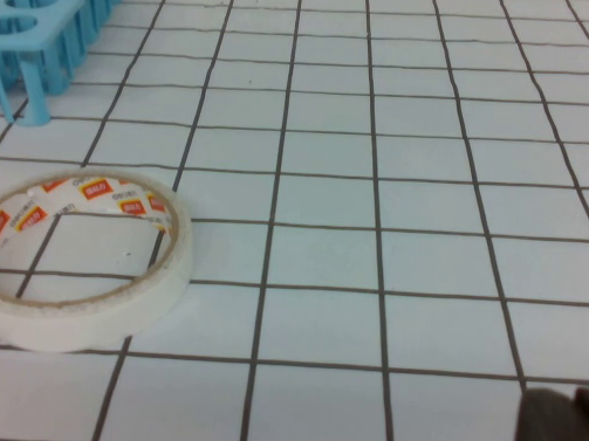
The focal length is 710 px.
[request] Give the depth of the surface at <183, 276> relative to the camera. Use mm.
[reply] roughly 281 millimeters
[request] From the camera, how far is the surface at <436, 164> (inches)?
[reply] roughly 14.3 inches
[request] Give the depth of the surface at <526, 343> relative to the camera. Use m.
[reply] roughly 0.272 meters
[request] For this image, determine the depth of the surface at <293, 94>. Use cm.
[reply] roughly 41.2 centimeters
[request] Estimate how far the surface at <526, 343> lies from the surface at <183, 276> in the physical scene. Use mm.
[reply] roughly 135 millimeters
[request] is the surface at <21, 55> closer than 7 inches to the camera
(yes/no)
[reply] no
